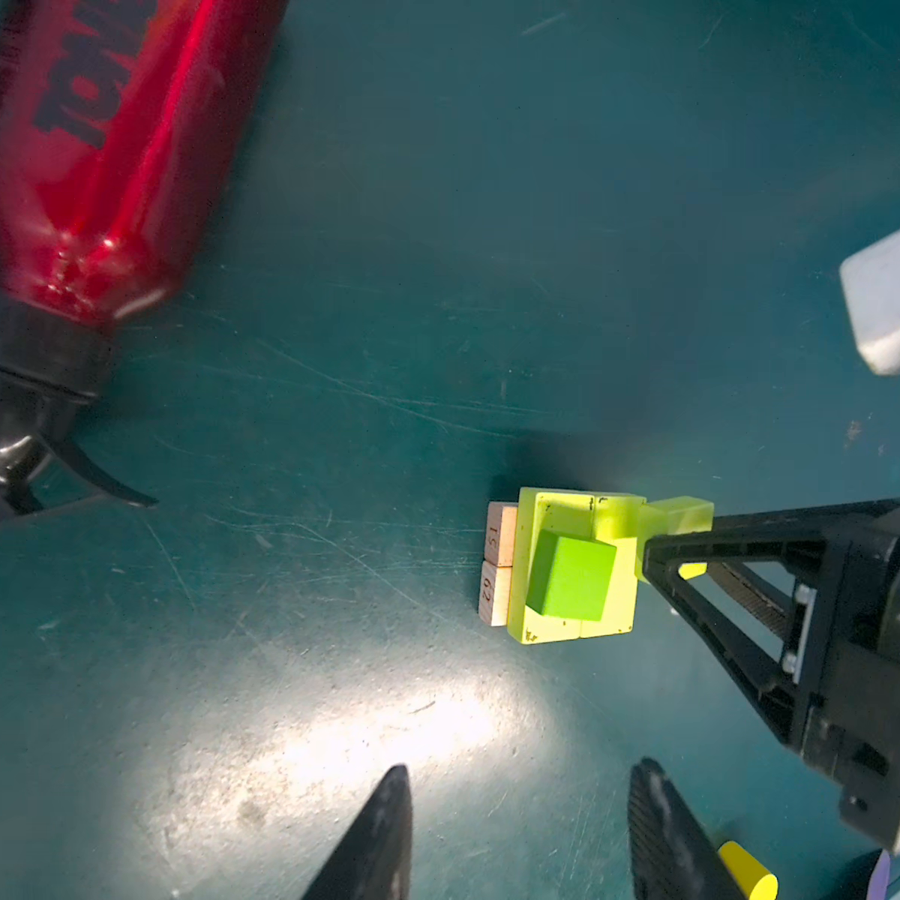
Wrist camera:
> Suppose a camera move to centre the red bottle at (112, 101) is too large. Which side of centre will the red bottle at (112, 101) end up on, left or right?
A: right
B: left
A
> For an observer opposite the camera and looking at it, does the lime-green cube at (572, 567) appear to the right of the red bottle at (112, 101)?
A: no
B: yes
A
> Which of the lime-green cube at (572, 567) or the red bottle at (112, 101) leaves more empty space between itself and the bottom of the image?
A: the red bottle
B: the lime-green cube
A
> For the red bottle at (112, 101) and the lime-green cube at (572, 567) to be equally far from the camera by moving only the red bottle at (112, 101), should the red bottle at (112, 101) go toward the camera or away from the camera?
A: toward the camera
B: away from the camera
B
